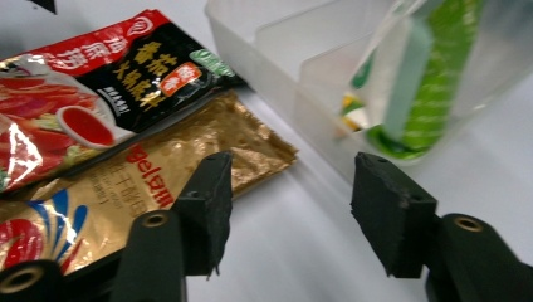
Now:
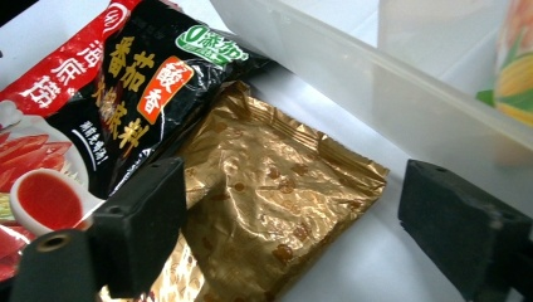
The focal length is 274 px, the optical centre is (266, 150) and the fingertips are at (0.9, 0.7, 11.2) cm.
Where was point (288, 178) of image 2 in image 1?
[249, 145]
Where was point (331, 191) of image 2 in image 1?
[270, 156]
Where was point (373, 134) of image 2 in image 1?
[292, 132]
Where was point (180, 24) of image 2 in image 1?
[194, 45]
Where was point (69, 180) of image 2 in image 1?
[100, 117]
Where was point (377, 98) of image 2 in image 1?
[296, 109]
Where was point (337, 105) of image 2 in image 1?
[276, 115]
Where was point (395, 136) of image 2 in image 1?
[302, 131]
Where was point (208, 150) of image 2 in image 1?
[207, 120]
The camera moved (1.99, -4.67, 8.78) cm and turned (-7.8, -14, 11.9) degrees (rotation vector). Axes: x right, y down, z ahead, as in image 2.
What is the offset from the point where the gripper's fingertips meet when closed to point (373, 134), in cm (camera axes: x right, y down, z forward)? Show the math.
Match in image 1: (292, 132)
Lens distortion: small
With the camera's turn undone = (292, 132) rotated by (7.8, 14, -11.9) degrees = (355, 79)
Disparity in y = 79 − 134 = -55 px
Pixels from centre = 79 − 150 = -71 px
Depth = (focal length × move down − pixels from centre × move ahead) ÷ disparity = (274 × (-4.67) − (-71) × 8.78) ÷ (-55) = (-1279.58 − (-623.38)) ÷ (-55) = -656.2 ÷ (-55) = 11.9 cm
Right of the camera = (x − centre x) × depth ÷ focal length = (373 − 266) × 11.9 ÷ 274 = 4.6 cm
Down from the camera = (y − centre y) × depth ÷ focal length = (134 − 150) × 11.9 ÷ 274 = -0.7 cm
From the fingertips = (right, down, depth) − fingertips = (4.6, -0.7, 11.9) − (0.9, 0.7, 11.2) = (3.7, -1.4, 0.7) cm
Between the fingers? maybe
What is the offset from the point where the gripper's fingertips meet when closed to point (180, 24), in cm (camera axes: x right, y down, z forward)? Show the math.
Match in image 1: (194, 45)
Lens distortion: small
With the camera's turn undone = (194, 45) rotated by (7.8, 14, -11.9) degrees = (236, 16)
Disparity in x = 236 − 180 = 56 px
Pixels from centre = 236 − 266 = -30 px
Depth = (focal length × move right − pixels from centre × move ahead) ÷ disparity = (274 × 1.99 − (-30) × 8.78) ÷ 56 = (545.26 − (-263.4)) ÷ 56 = 808.66 ÷ 56 = 14.4 cm
Right of the camera = (x − centre x) × depth ÷ focal length = (180 − 266) × 14.4 ÷ 274 = -4.5 cm
Down from the camera = (y − centre y) × depth ÷ focal length = (24 − 150) × 14.4 ÷ 274 = -6.6 cm
From the fingertips = (right, down, depth) − fingertips = (-4.5, -6.6, 14.4) − (0.9, 0.7, 11.2) = (-5.4, -7.3, 3.2) cm
Between the fingers? no
